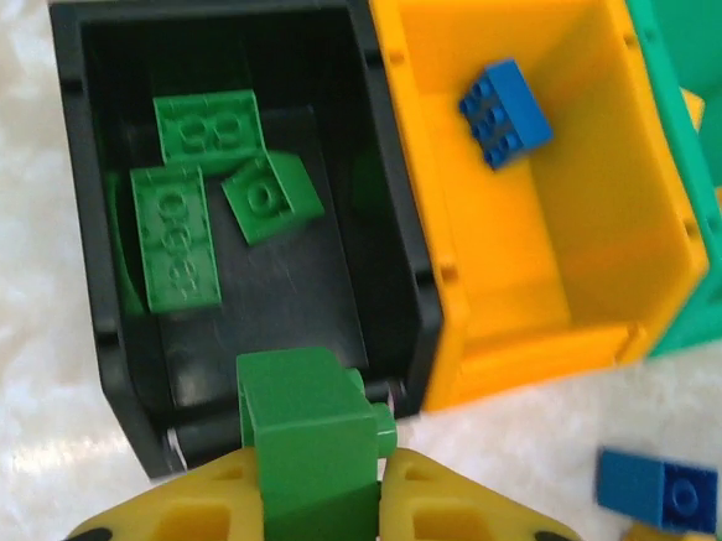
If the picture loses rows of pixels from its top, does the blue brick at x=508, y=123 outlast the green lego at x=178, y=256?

no

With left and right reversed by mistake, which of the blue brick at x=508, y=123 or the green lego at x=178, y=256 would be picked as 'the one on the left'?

the blue brick

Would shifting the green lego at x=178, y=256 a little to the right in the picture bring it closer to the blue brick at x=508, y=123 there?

yes

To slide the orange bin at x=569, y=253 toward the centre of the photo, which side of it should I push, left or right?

right

